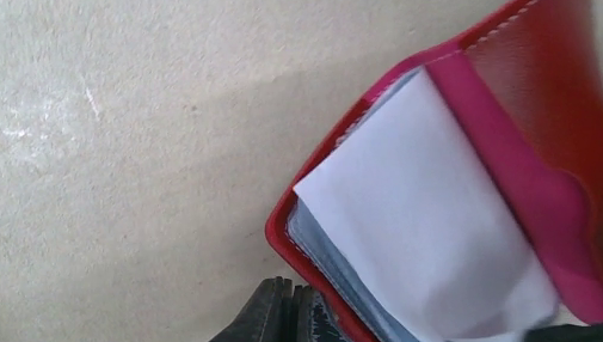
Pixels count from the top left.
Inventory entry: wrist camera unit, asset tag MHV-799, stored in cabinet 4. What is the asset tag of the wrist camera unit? The asset tag of the wrist camera unit is MHV-799.
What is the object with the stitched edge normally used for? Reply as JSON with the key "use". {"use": "holding cards, cash or papers"}
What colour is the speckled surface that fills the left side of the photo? Greyish beige
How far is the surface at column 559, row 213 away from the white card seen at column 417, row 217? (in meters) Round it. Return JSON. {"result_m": 0.04}
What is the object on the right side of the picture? It is an open wallet or card holder with a card in it.
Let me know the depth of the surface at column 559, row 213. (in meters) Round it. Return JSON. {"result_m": 0.14}
